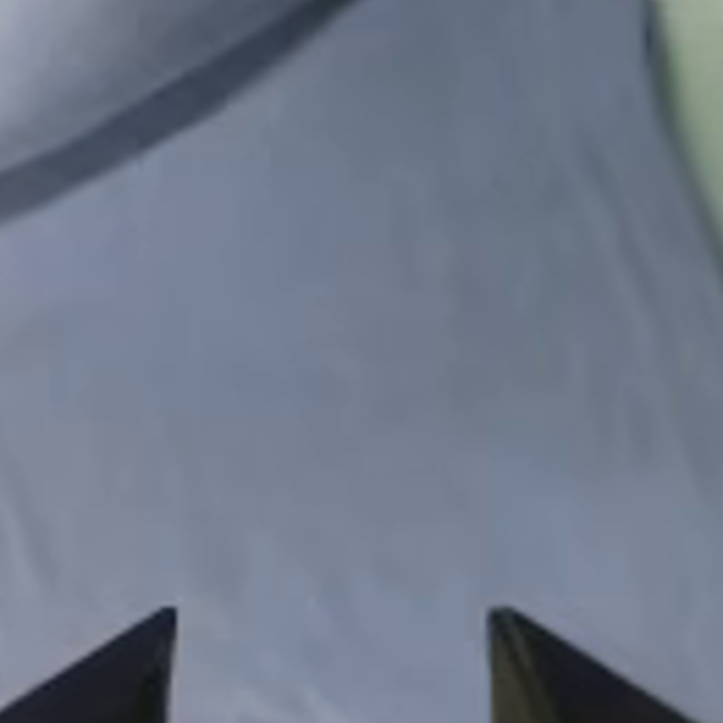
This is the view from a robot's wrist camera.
more distant: the spot at column 516, row 687 or the spot at column 659, row 714 ... The spot at column 516, row 687
